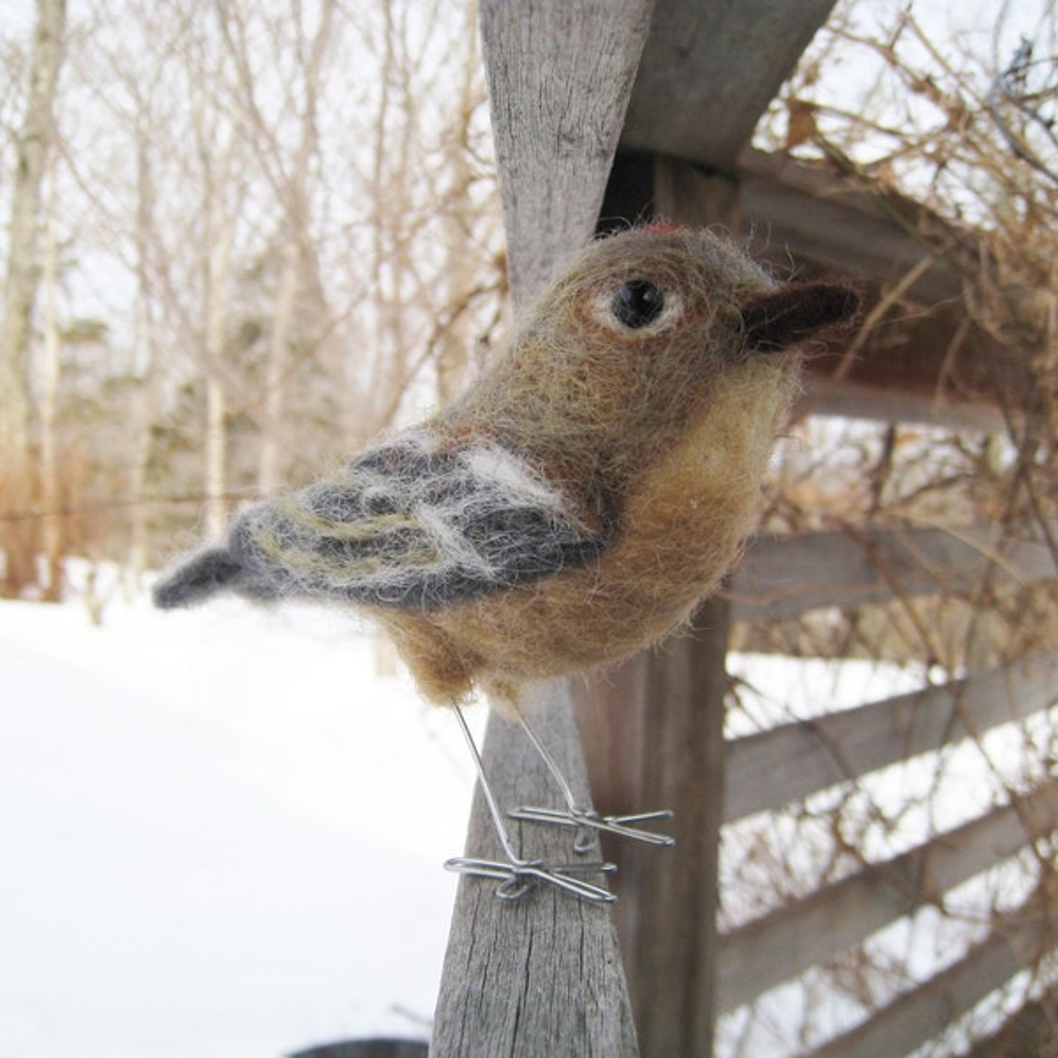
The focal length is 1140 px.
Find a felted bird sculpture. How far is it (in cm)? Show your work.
Pixel: (558, 480)
Opposite edges: (166, 607), (838, 284)
Apparent span = sqrt((838 - 166)**2 + (607 - 284)**2) = 746 px
Physical span ~ 12.0 cm
Distance from the camera = focal length * physical span / apparent span = 1140 * 12.0 / 746 = 18.3 cm
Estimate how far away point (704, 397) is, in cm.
18.2
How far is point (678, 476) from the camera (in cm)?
18.1
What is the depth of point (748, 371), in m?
0.18
